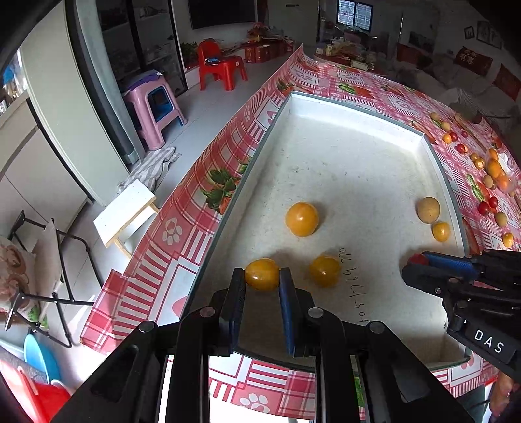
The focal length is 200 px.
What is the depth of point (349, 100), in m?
0.308
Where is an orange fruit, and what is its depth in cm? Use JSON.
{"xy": [262, 274], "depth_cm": 11.2}
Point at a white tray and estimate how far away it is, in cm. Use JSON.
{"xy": [350, 110], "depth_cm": 22.4}
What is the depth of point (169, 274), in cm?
12.2
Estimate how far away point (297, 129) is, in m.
0.232
